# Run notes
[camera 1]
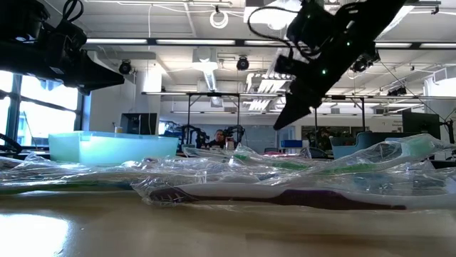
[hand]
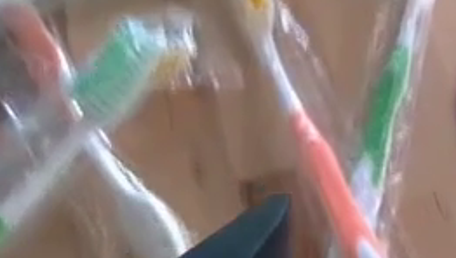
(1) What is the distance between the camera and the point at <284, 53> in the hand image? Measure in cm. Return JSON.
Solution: {"result_cm": 20.9}
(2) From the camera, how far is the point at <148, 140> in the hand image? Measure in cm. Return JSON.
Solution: {"result_cm": 19.6}
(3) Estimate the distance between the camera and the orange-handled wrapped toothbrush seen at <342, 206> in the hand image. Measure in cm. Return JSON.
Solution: {"result_cm": 17.4}
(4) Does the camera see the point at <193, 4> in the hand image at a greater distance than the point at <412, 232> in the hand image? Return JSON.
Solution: {"result": true}
